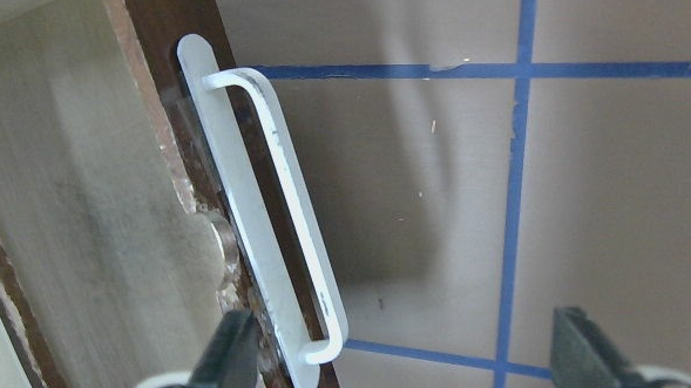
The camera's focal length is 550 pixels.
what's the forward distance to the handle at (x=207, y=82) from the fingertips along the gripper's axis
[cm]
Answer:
12.3 centimeters.
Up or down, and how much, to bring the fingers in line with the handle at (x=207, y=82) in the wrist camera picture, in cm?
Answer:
6.8 centimeters up.
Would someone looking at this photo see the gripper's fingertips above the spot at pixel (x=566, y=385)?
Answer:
Yes.
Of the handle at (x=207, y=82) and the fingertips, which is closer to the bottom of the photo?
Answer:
The fingertips.
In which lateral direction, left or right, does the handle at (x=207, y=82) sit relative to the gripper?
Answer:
Left.
